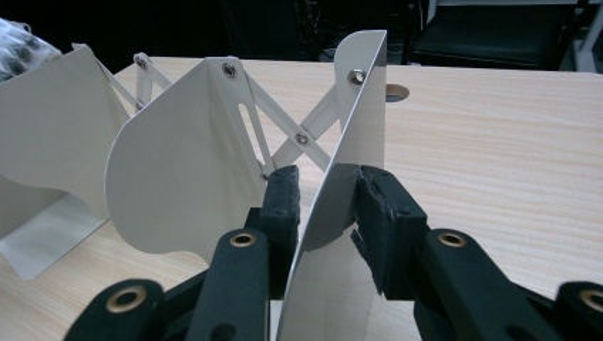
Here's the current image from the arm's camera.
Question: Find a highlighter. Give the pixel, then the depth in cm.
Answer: This photo doesn't show any highlighter.

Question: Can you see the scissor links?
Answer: yes

